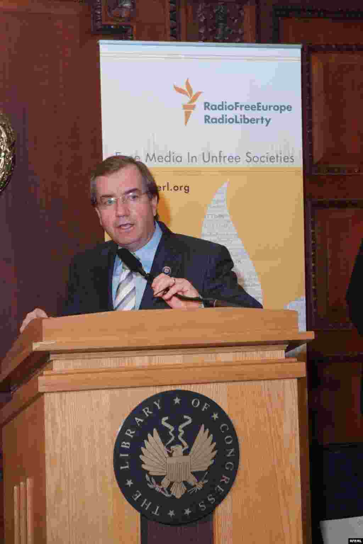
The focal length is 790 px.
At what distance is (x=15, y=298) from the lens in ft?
16.1

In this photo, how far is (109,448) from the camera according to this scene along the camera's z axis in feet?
5.73

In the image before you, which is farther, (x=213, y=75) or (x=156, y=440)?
(x=213, y=75)

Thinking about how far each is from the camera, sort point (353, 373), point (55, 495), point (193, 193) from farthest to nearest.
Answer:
point (353, 373)
point (193, 193)
point (55, 495)

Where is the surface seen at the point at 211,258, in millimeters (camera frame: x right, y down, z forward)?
(124, -56, 3270)

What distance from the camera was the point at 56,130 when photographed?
4.99 metres

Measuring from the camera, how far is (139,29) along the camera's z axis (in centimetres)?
510

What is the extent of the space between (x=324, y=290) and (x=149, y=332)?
142 inches

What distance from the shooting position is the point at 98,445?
1.74 metres

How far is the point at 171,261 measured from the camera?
10.9ft

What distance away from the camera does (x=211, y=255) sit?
10.8 ft

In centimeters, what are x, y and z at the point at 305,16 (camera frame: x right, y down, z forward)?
(84, -173, 534)

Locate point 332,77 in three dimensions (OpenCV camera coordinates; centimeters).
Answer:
(101, -130, 528)

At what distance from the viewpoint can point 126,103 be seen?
4.45 metres

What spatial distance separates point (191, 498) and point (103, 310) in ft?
4.91

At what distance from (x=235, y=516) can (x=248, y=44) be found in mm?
3351

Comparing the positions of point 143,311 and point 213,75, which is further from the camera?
point 213,75

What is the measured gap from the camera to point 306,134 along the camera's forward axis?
5246 mm

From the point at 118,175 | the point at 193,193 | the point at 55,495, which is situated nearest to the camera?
the point at 55,495

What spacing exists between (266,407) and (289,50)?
324cm

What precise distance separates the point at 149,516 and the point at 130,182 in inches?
73.7

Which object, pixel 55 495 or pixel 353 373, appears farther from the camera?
pixel 353 373

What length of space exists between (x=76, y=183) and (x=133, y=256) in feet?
8.42
